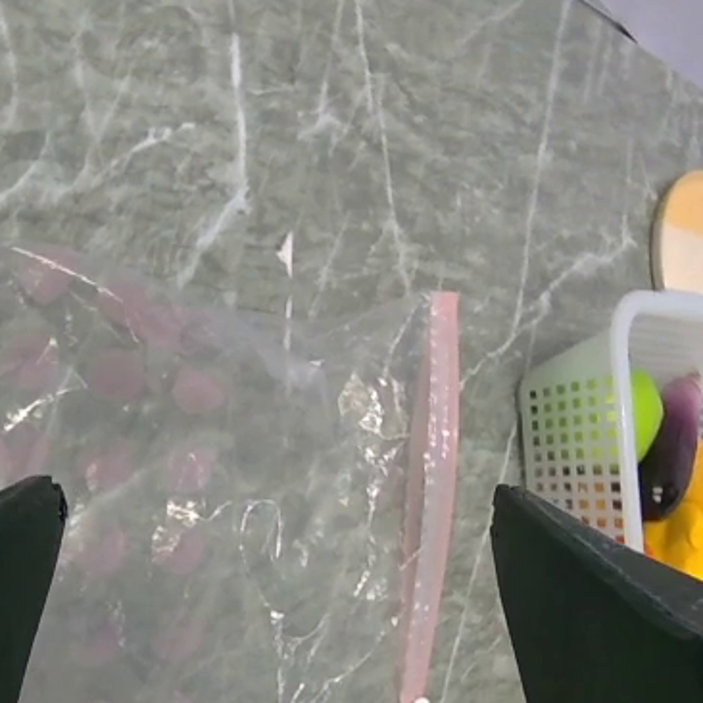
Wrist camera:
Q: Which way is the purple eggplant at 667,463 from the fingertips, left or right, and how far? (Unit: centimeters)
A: Right: 24.6 cm
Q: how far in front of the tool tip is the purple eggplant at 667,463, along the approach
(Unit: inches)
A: 8.4 in
